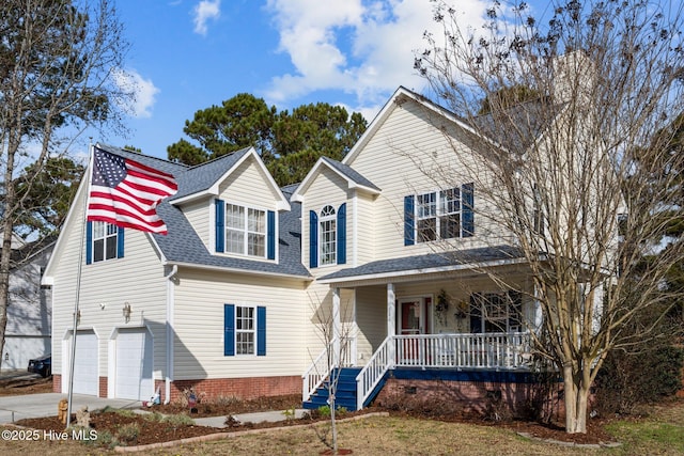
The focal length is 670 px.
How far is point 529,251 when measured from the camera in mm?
13094

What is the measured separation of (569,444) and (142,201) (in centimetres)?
974

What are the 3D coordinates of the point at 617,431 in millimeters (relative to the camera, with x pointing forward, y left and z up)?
(13852, -5715, -4239)

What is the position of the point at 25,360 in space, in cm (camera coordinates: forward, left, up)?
(3834, 1822, -762)

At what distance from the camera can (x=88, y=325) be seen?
21141mm

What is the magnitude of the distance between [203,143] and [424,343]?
24.4 m

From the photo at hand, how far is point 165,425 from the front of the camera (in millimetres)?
13703

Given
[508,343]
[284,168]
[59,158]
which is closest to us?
[508,343]

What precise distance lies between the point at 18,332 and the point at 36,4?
21.2 m

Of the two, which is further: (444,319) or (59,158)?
(59,158)

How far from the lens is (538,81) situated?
41.8ft

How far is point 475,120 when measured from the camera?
543 inches

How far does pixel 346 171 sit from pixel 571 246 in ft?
31.5

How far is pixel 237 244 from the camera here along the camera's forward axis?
20484mm

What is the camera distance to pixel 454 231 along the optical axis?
18156 mm

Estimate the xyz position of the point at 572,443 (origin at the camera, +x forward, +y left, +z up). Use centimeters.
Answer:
(1211, -418, -392)

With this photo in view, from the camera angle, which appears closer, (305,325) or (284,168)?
(305,325)

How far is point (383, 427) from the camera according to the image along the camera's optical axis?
1402 cm

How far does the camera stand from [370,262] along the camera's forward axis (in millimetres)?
20453

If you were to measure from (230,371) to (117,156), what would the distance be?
7868 mm

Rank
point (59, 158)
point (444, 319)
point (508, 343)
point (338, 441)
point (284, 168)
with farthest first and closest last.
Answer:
point (284, 168) > point (59, 158) > point (444, 319) > point (508, 343) > point (338, 441)

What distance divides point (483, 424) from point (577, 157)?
6.01 m

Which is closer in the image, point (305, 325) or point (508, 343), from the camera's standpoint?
point (508, 343)
